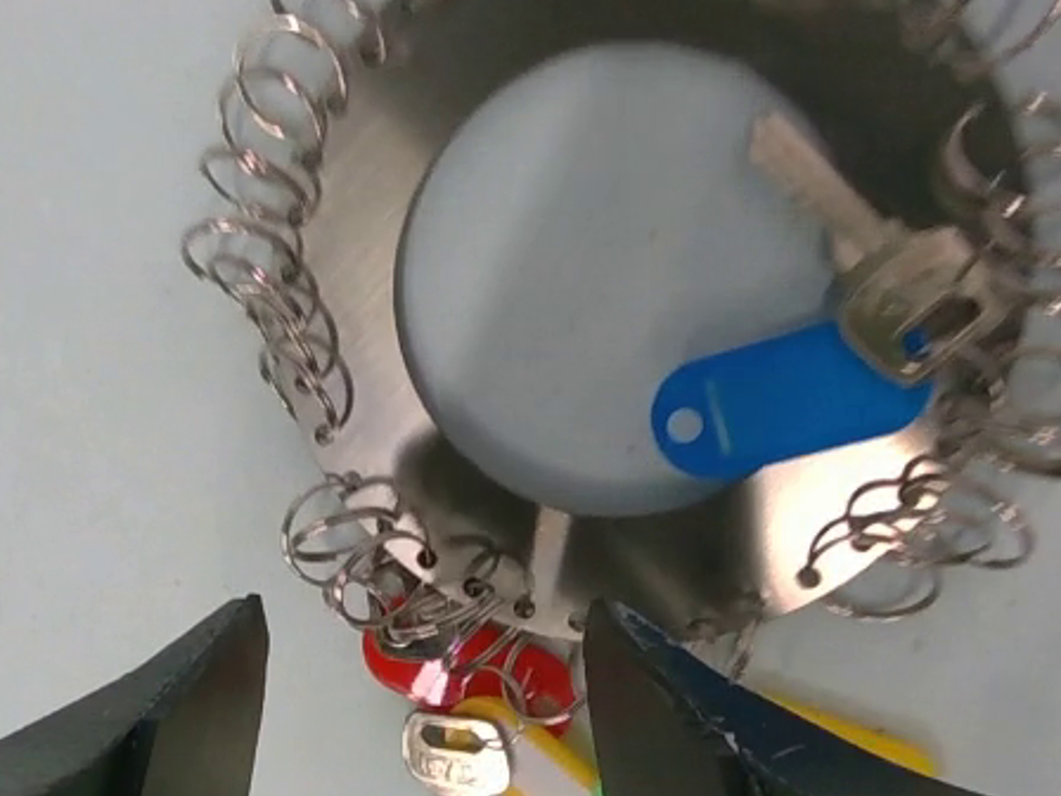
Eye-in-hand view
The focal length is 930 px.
Suppose the picture is shown in a mirror. Does the blue-tagged key at pixel (740, 411) then appear on the left? Answer: Yes.
Suppose the gripper picks items starting from the bottom of the frame and working up. Which of the blue-tagged key at pixel (740, 411) or the yellow-tagged key at pixel (550, 790) does it pick second? Answer: The blue-tagged key.
If the gripper drifted off the yellow-tagged key at pixel (550, 790) and ended up over the blue-tagged key at pixel (740, 411), which way did it drift, right or left? Answer: Right.
Taking the top-left corner as the origin, which would have the maximum y pixel coordinate, the blue-tagged key at pixel (740, 411) or the yellow-tagged key at pixel (550, 790)? Answer: The yellow-tagged key.
